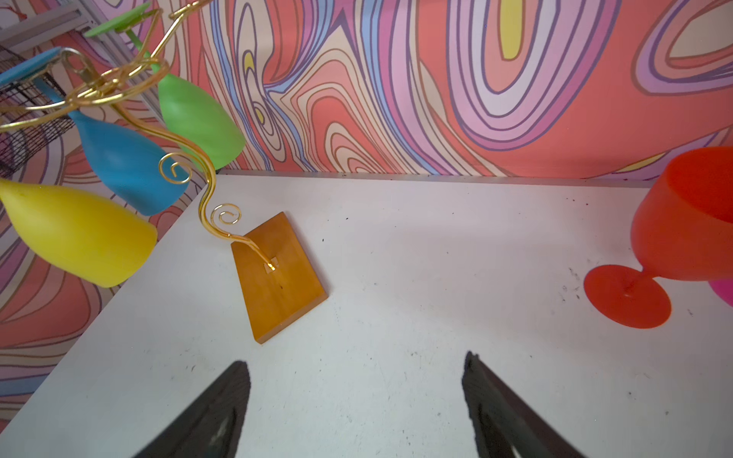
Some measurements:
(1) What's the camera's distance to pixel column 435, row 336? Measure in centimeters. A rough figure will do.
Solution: 33cm
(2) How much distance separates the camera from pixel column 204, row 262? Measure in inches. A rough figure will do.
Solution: 21in
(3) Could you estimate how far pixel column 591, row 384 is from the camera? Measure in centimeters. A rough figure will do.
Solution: 27cm
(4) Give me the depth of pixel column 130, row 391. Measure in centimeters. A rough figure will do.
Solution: 40cm
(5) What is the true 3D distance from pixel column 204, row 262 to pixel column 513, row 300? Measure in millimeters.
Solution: 552mm
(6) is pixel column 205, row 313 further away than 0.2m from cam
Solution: yes
